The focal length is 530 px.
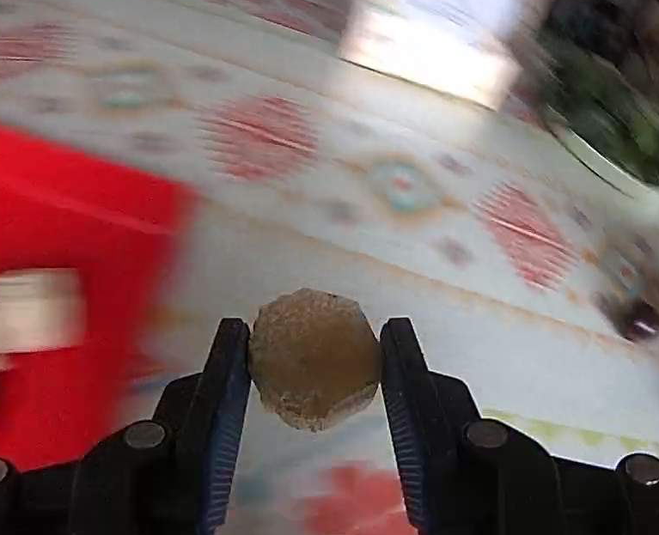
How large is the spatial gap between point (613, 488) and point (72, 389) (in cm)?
17.9

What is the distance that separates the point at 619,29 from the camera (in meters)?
3.21

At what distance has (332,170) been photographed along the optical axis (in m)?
0.32

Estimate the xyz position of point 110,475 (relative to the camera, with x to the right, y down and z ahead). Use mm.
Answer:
(-33, 33, 73)

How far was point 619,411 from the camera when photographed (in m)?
0.26

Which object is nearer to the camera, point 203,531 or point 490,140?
point 203,531

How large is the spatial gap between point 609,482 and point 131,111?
30.4 cm

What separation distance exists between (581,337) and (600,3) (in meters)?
4.02

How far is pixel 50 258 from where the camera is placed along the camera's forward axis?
210 millimetres

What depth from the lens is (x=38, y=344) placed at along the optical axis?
0.17 metres

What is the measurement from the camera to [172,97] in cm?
31.4

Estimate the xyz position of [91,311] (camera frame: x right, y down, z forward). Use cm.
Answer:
(-9.8, 2.0, 20.3)

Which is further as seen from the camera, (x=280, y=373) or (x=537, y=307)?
(x=537, y=307)

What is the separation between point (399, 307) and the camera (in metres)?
0.26

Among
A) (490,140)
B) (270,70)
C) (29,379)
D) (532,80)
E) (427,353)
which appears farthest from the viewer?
(532,80)

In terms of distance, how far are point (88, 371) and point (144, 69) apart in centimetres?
22.5

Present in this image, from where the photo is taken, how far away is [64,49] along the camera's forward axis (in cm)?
31.3

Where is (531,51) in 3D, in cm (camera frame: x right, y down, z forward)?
(26.8, -27.5, 61.5)

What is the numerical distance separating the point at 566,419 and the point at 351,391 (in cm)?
18.6

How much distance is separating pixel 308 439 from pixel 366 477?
1.10 inches

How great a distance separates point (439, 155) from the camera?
368 millimetres

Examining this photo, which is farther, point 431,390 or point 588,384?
point 588,384

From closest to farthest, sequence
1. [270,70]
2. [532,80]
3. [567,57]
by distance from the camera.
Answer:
1. [270,70]
2. [567,57]
3. [532,80]
